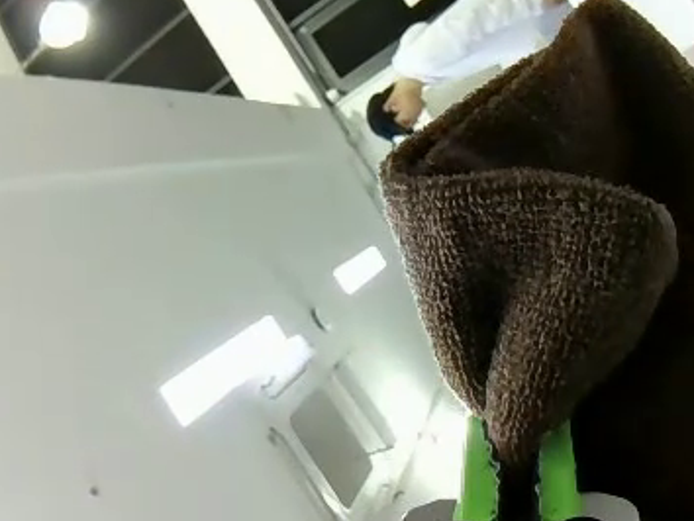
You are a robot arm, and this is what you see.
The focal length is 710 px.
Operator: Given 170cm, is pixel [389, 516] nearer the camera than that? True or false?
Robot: false
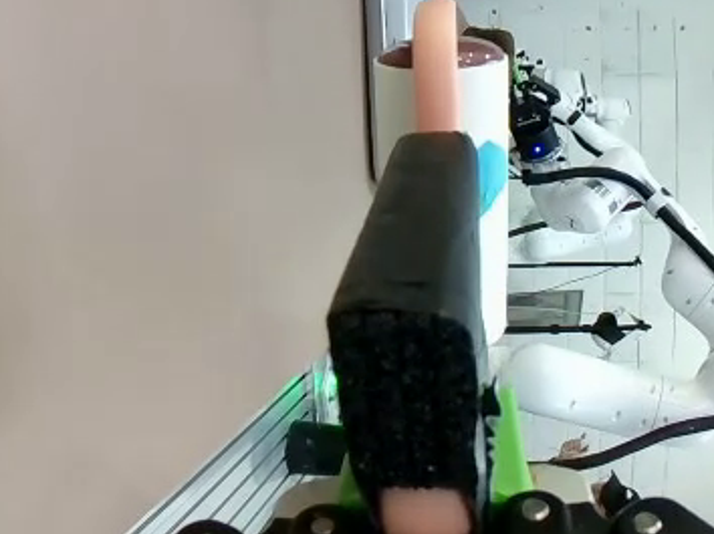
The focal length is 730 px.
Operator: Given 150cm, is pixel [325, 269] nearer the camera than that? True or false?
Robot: true
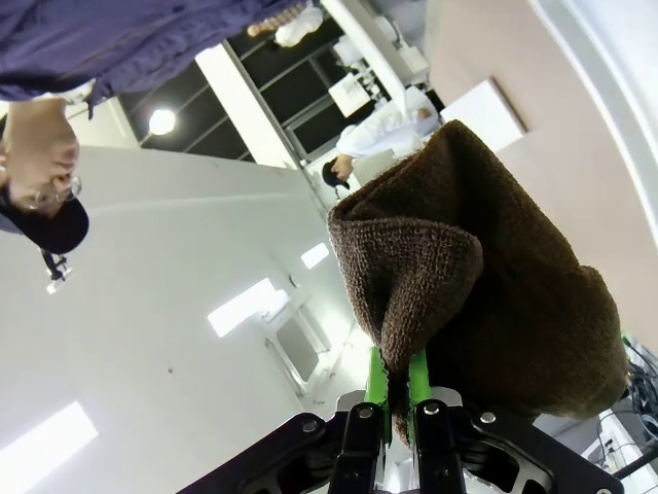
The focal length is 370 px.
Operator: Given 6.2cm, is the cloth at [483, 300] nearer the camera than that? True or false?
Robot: false
